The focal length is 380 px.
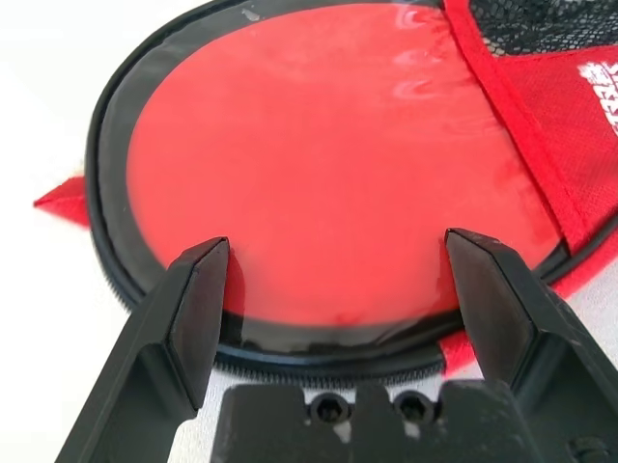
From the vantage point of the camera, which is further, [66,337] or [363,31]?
[363,31]

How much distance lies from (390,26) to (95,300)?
0.557 ft

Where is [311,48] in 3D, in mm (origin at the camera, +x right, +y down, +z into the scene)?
(1, -84, 173)

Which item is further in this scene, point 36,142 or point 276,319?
point 36,142

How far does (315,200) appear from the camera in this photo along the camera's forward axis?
0.139m

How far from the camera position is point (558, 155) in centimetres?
13.8

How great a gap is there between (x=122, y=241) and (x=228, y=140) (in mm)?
56

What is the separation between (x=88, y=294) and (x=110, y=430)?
0.084 metres

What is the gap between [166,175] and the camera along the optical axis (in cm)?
14.8

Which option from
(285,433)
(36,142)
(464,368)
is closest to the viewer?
(285,433)

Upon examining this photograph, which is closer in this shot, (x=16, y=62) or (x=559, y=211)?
(x=559, y=211)

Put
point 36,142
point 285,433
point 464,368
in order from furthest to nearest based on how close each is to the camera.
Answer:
point 36,142, point 464,368, point 285,433

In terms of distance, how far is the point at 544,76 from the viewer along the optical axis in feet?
0.515

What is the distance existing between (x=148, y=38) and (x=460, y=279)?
168 mm

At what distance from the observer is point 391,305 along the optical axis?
120 mm

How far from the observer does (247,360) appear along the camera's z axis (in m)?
0.116

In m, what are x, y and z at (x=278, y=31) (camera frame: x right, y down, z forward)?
(-0.014, -0.095, 0.178)

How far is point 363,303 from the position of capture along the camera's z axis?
12.1 cm

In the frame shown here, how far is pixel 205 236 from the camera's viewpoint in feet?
0.440

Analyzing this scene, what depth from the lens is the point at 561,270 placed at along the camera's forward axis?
0.120m

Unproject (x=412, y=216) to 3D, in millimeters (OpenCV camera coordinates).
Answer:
(36, -6, 133)

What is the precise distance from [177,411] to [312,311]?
50mm

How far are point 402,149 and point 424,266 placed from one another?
0.160ft
